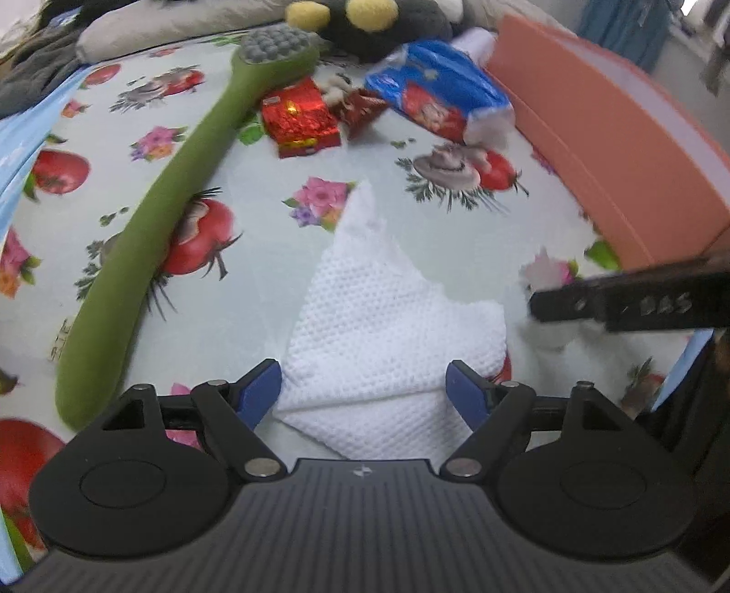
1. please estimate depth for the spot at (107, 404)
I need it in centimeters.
About 13.6 cm.
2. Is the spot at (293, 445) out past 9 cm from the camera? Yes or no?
Yes
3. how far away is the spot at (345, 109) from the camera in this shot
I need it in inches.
That's 10.5 in.
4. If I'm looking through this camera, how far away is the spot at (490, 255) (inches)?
Maybe 9.0 in.
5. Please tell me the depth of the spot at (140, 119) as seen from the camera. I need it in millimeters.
Maybe 271 mm.
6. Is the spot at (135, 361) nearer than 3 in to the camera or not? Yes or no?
No
